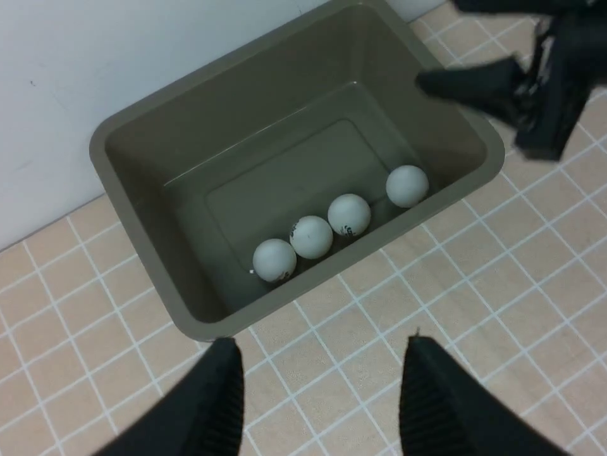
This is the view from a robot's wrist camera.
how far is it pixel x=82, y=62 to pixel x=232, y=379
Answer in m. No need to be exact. 0.40 metres
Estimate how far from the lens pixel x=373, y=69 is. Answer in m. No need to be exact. 0.57 metres
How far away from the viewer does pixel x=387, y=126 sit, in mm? 585 millimetres
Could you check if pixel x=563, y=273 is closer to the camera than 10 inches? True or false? False
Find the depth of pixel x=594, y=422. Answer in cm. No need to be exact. 47 centimetres
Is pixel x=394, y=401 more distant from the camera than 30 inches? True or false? False
